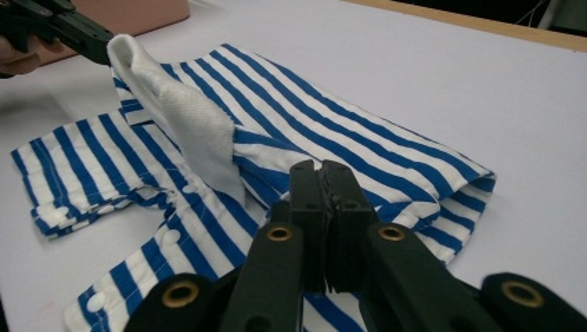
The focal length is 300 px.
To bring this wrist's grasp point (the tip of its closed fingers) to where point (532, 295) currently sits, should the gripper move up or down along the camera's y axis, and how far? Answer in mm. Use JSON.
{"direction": "down", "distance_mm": 17}

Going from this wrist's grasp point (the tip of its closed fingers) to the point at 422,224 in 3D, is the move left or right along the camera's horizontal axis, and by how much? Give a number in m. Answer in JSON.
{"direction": "right", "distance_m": 0.065}

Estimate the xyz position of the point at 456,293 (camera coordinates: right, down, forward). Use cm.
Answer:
(2.9, 2.3, 5.3)

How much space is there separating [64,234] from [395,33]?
15.62 inches

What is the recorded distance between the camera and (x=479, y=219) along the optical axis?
17.9cm

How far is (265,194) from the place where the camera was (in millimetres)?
180

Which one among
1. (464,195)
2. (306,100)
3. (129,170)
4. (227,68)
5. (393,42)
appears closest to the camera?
(464,195)

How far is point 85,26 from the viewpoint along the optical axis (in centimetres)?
24.0

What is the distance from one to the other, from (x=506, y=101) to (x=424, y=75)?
3.01 inches

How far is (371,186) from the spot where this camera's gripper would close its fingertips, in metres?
0.088

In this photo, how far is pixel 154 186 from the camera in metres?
0.217

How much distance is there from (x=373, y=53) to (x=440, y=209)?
8.89 inches

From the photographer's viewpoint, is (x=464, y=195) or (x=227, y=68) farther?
(x=227, y=68)

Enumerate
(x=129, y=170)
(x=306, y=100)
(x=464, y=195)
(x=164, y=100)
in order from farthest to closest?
(x=306, y=100)
(x=129, y=170)
(x=464, y=195)
(x=164, y=100)

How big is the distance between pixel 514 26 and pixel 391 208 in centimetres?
41.3

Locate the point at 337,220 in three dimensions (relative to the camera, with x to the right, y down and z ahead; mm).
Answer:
(11, 14, 79)

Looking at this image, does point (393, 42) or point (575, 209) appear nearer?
point (575, 209)

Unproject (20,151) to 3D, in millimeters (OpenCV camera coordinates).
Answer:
(-233, -12, 255)

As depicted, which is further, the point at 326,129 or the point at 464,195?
the point at 326,129

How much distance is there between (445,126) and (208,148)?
7.37 inches

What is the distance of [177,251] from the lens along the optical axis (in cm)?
17.8

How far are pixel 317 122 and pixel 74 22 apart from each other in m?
0.210

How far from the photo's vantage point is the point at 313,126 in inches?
9.79

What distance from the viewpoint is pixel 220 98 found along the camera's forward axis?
0.282 m

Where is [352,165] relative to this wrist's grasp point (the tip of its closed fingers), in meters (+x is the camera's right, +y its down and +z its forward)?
(0.032, -0.007, 0.098)

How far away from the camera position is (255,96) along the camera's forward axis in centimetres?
28.0

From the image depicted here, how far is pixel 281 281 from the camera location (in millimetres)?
56
